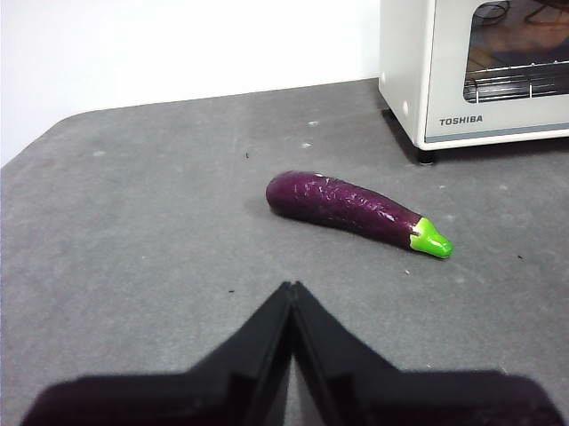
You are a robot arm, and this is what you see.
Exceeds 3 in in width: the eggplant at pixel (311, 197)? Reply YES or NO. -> NO
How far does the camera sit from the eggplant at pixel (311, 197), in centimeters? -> about 35 cm
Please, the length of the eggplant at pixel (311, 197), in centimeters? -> about 16 cm
